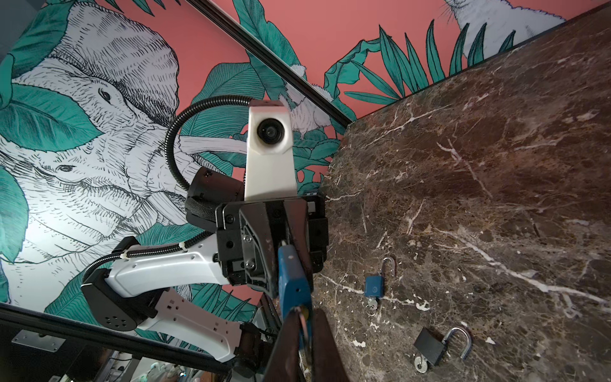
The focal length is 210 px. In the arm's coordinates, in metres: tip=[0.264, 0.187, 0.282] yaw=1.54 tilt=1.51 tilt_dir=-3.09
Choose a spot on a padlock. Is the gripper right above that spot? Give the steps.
Padlock: at (374, 281)
Going straight down, the gripper lands: below the image
Gap right in the image ≈ -0.110 m
Gap up in the image ≈ 0.204 m
Image right, in the arm's axes = (cos(yaw), sin(yaw)) = (cos(1.54), sin(1.54)) = (0.031, 1.000)
Image up, in the arm's axes = (-sin(yaw), cos(yaw)) = (-1.000, 0.031)
Move = gap right × image right + gap up × image up = -0.110 × (0.031, 1.000) + 0.204 × (-1.000, 0.031) = (-0.207, -0.104) m
New position = tip + move = (0.264, 0.187) + (-0.207, -0.104) = (0.057, 0.083) m
Length of the move = √((-0.207)² + (-0.104)²) = 0.232 m
Lined up (within 0.02 m)? 0.232 ≥ 0.02, so no
